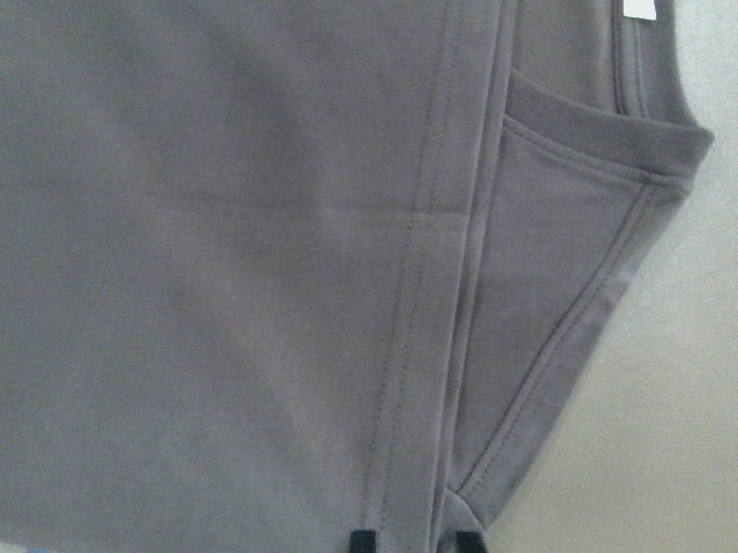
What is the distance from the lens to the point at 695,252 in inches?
7.17

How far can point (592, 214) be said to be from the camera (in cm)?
18.6

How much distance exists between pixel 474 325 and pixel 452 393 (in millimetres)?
24

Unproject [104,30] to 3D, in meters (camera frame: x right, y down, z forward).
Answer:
(-0.107, -0.098, 0.213)

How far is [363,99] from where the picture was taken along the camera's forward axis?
0.199 meters

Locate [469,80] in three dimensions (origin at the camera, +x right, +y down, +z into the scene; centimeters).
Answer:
(3.7, -7.2, 19.6)

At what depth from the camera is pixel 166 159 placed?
0.203 meters

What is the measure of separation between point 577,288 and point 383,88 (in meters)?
0.101

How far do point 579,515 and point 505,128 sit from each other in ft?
0.440

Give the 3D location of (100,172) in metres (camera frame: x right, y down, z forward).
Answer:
(-0.103, -0.039, 0.203)

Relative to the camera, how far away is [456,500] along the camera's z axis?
0.568 ft

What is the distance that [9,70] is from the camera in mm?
215

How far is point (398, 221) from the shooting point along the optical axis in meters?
0.191

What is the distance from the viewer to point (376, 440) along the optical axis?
0.584ft

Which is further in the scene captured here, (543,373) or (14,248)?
(14,248)

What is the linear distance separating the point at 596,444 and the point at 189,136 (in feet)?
0.597

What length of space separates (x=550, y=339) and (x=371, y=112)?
0.340 ft

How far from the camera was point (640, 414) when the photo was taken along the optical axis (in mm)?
176

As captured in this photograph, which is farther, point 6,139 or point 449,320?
point 6,139

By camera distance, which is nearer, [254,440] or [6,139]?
[254,440]
